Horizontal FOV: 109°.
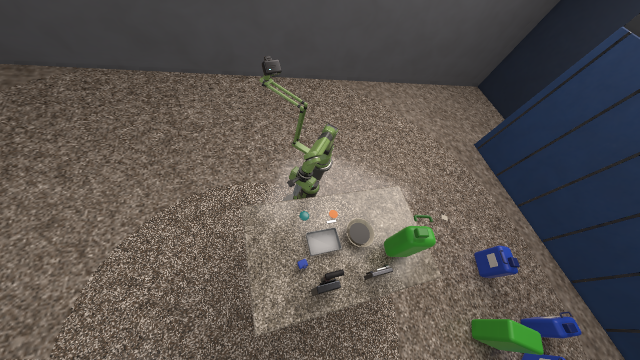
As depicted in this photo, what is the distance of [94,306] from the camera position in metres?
1.622

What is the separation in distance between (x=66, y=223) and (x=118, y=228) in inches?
14.42

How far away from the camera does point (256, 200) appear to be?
7.606ft

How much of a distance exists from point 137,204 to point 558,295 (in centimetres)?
451.9

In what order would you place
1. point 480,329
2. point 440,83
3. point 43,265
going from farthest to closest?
1. point 440,83
2. point 480,329
3. point 43,265

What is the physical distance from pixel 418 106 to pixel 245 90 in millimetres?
2784

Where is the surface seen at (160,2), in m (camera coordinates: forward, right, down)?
(2.306, -1.608, -1.789)

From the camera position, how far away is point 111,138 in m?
2.283

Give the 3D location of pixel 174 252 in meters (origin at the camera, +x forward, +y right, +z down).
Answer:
(1.911, -1.215, 0.606)

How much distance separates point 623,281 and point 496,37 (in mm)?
3686

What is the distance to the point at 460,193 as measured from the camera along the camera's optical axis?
3.064m

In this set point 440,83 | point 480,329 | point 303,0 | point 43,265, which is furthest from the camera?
point 440,83

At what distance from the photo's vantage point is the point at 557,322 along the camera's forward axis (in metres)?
2.050

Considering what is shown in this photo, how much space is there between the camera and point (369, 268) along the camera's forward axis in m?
1.420

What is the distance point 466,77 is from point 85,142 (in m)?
5.790

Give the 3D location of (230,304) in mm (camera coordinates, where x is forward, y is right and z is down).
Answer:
(1821, -712, 991)

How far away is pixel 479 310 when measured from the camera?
2295mm

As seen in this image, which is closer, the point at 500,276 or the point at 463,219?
the point at 500,276

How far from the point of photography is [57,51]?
95.99 inches

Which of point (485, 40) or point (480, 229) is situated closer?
point (480, 229)

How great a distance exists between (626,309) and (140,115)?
5506 millimetres

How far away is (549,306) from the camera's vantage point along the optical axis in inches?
98.88

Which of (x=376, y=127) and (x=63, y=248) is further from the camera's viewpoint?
(x=376, y=127)
